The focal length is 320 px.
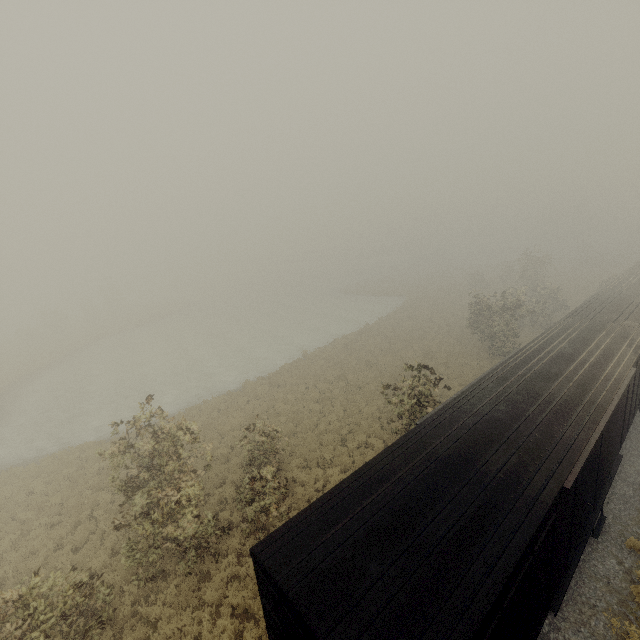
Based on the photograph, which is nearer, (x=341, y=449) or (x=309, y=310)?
(x=341, y=449)

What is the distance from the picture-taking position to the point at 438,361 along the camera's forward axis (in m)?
26.0

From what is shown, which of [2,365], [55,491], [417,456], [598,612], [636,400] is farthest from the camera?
[2,365]

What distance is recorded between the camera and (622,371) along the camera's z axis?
35.8 feet

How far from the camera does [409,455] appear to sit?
7879 millimetres

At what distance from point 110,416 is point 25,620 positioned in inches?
752

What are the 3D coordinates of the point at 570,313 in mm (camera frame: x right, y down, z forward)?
(13797, -358, 17625)

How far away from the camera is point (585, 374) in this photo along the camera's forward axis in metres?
10.7

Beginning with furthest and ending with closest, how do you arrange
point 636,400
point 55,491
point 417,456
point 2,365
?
point 2,365 → point 55,491 → point 636,400 → point 417,456

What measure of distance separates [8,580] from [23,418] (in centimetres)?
1809

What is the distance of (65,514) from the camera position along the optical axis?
1455cm

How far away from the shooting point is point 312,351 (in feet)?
108

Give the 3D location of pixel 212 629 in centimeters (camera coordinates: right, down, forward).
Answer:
(-325, 935, 967)

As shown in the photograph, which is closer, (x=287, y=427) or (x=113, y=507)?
(x=113, y=507)

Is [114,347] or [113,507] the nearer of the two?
[113,507]

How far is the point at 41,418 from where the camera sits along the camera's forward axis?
25.1 metres

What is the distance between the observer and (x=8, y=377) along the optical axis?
3422 centimetres
